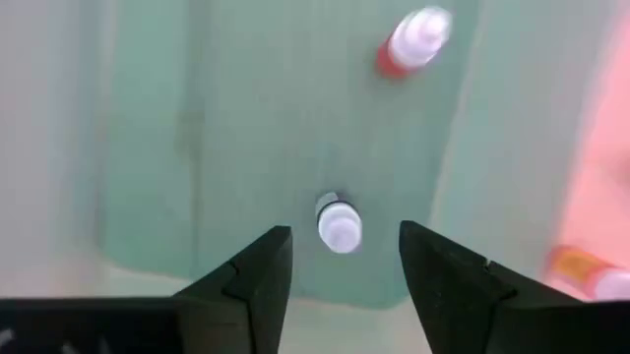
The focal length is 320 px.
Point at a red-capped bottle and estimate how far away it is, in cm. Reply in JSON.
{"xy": [411, 41], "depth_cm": 11.8}
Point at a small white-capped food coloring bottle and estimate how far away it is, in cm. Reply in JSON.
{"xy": [339, 225], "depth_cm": 12.9}
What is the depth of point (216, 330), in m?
0.04
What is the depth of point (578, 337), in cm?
4.3
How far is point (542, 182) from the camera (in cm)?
16.2
